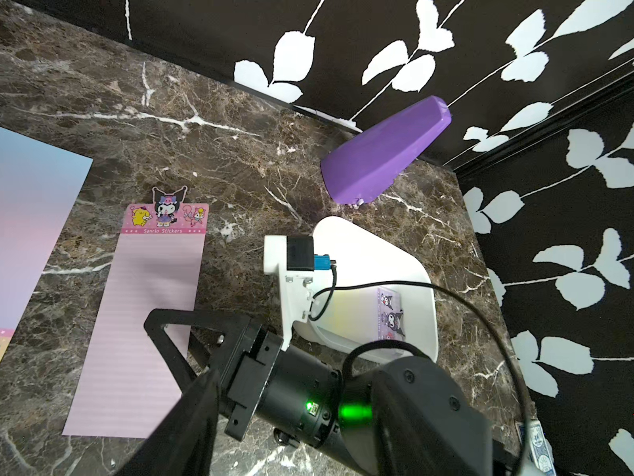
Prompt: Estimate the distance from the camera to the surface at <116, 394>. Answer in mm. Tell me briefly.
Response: The camera is 231 mm from the surface at <116, 394>.

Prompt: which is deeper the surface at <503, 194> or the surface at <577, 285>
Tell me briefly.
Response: It's the surface at <503, 194>.

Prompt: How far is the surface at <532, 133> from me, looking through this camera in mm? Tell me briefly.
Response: Roughly 757 mm.

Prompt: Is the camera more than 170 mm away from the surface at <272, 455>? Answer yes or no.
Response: Yes

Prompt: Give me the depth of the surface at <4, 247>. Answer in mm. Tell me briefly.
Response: Its depth is about 211 mm.

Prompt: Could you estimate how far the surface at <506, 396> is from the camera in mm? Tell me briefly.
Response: Estimated at 619 mm.

